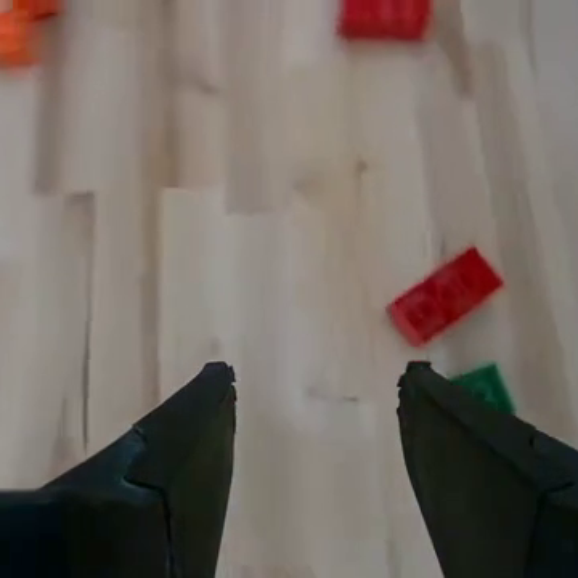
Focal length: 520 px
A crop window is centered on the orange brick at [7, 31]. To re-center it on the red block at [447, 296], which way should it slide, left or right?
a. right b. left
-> a
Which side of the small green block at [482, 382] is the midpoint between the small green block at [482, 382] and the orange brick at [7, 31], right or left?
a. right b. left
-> b
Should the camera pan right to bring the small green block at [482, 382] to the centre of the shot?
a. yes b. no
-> a
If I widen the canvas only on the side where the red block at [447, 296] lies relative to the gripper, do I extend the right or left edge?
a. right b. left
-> a
